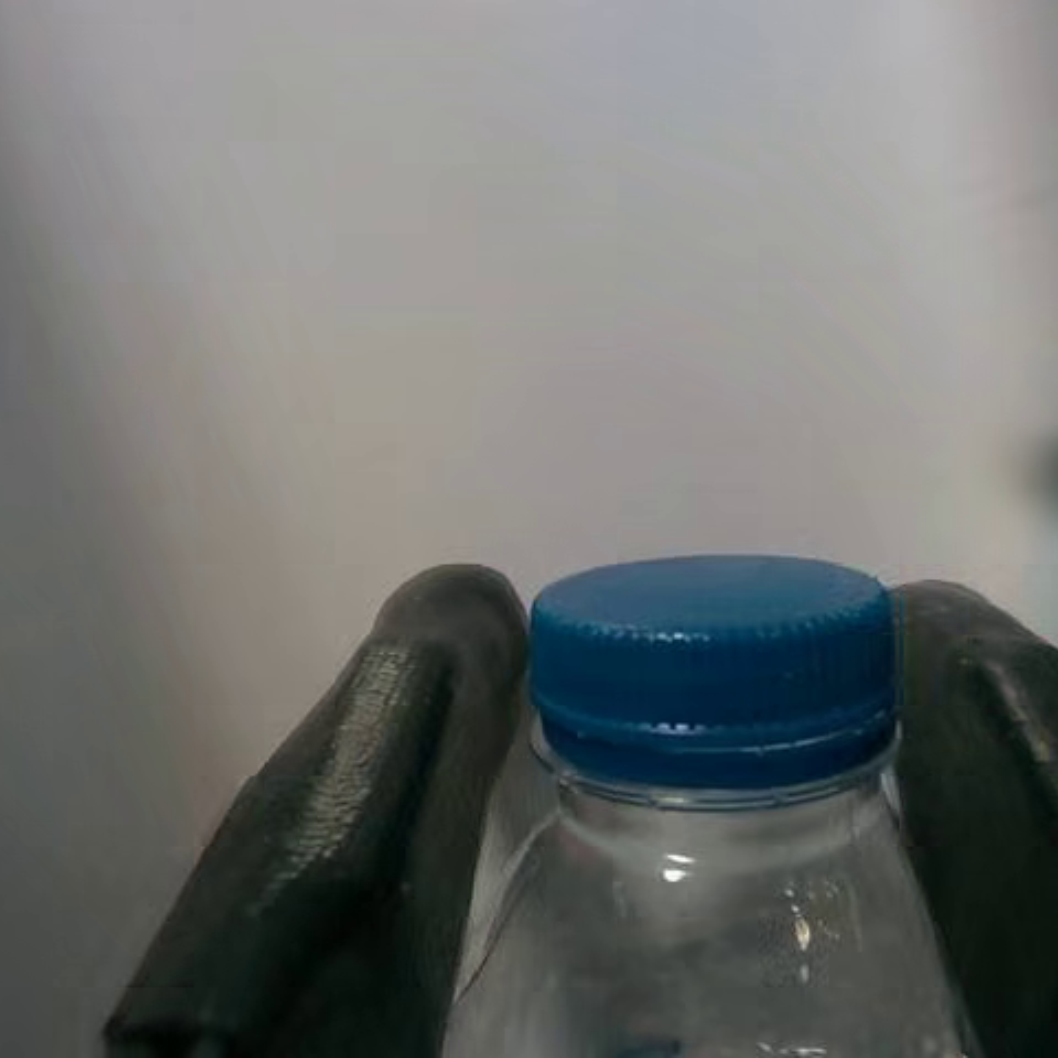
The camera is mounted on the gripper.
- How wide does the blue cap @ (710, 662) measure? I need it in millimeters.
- 31 mm
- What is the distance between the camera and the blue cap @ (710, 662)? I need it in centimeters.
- 6.9 cm
